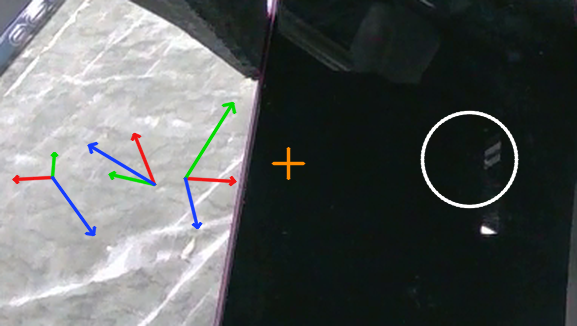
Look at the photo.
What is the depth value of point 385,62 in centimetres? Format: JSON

{"answer_cm": 13.8}

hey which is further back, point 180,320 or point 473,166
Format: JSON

{"answer": "point 180,320"}

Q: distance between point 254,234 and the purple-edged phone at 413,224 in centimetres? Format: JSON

{"answer_cm": 3.0}

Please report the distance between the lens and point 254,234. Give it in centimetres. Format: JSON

{"answer_cm": 12.5}

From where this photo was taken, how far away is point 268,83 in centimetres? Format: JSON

{"answer_cm": 13.9}

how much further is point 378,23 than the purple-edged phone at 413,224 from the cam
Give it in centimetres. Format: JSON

{"answer_cm": 2.1}

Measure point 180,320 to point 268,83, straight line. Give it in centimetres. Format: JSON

{"answer_cm": 10.8}

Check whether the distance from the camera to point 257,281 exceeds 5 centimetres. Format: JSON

{"answer": true}

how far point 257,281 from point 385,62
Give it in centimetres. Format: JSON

{"answer_cm": 5.3}

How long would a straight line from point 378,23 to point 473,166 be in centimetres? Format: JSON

{"answer_cm": 4.0}

